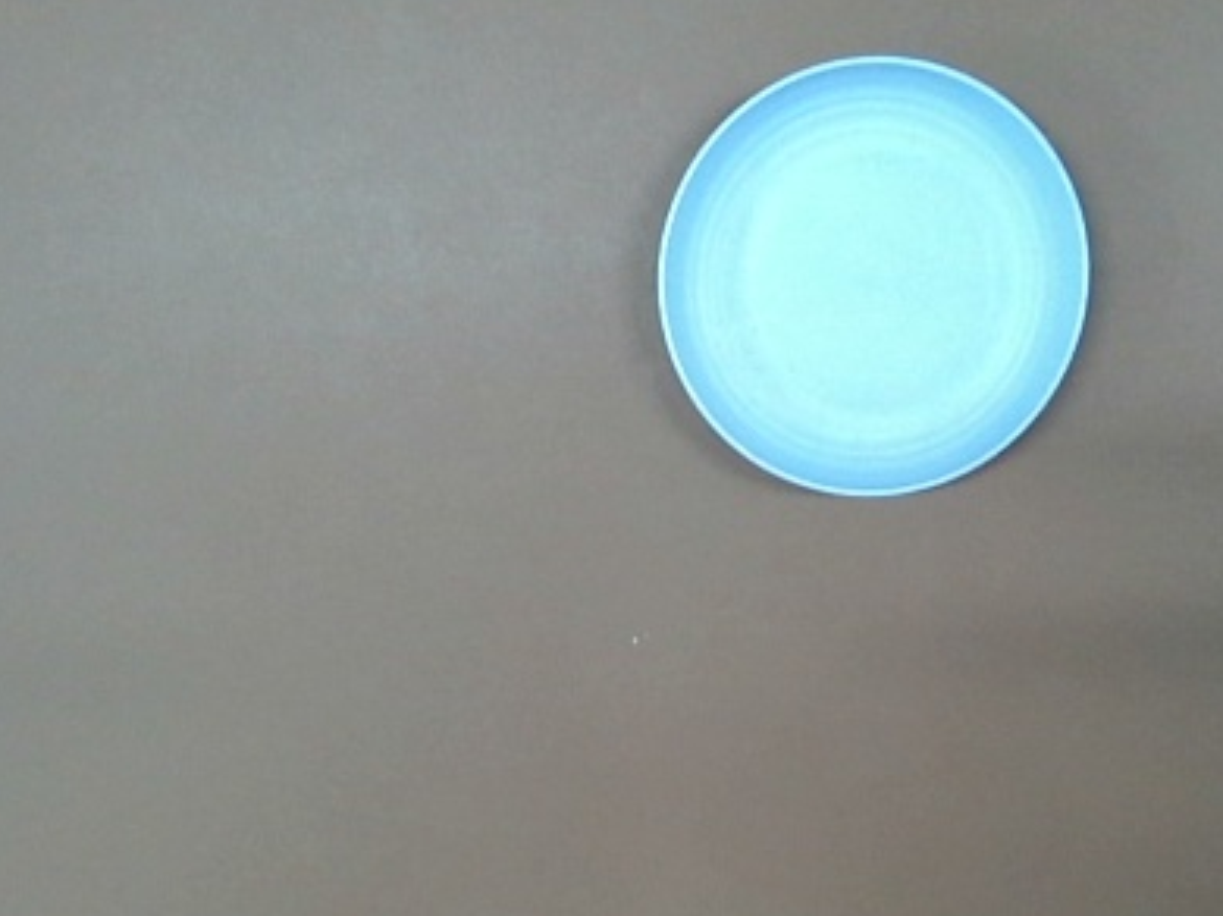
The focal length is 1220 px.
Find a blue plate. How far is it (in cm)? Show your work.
Pixel: (876, 236)
Endpoints: (873, 58), (873, 494)
Apparent size = 494 - 58 = 436 px
Actual size ≈ 19.8 cm
Distance = focal length × actual size / apparent size = 1220 × 19.8 / 436 = 55.4 cm
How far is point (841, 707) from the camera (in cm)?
63.6
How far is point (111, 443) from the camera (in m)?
0.627
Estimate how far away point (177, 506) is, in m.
0.633
